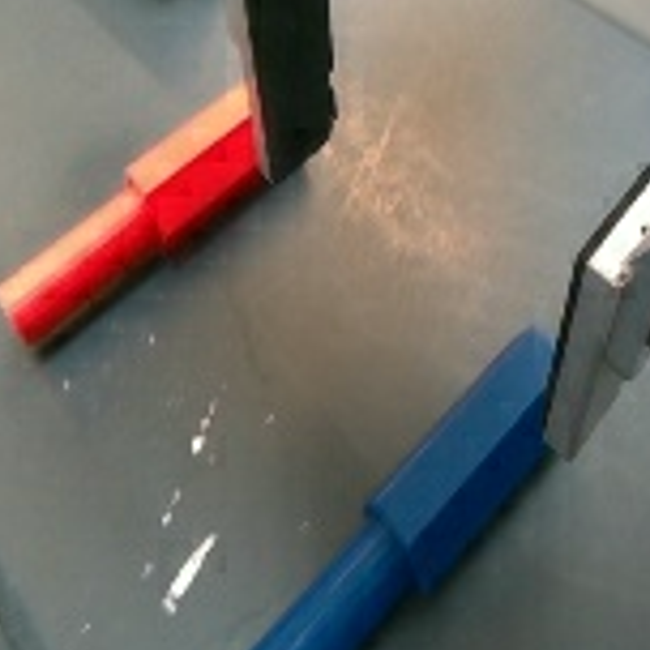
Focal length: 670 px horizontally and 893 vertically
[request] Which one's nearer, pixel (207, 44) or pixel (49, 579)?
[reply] Pixel (49, 579).
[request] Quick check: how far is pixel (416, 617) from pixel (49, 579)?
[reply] Approximately 93 millimeters.
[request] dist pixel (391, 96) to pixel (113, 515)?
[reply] Approximately 144 millimeters.
